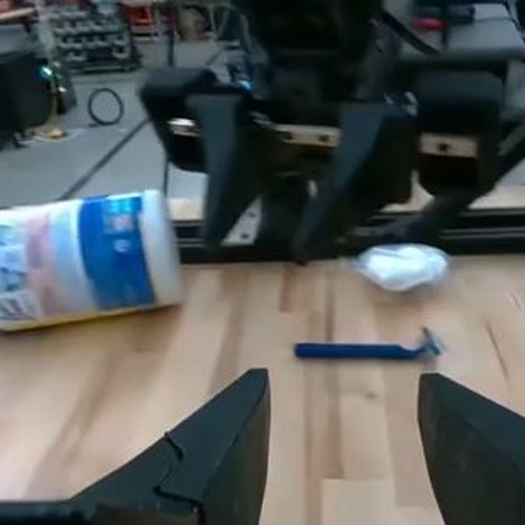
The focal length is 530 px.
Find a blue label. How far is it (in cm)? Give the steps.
Location: (107, 222)
Edge pixels: (107, 197), (122, 307)
Size in the image = √((122 − 107)² + (307 − 197)²) = 111 px
True size ≈ 9.5 cm
Depth = focal length × true size ÷ size in the image = 530 × 9.5 ÷ 111 = 45.4 cm
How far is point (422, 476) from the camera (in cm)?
32.7
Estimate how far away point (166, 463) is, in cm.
6.8
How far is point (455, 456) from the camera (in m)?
0.086
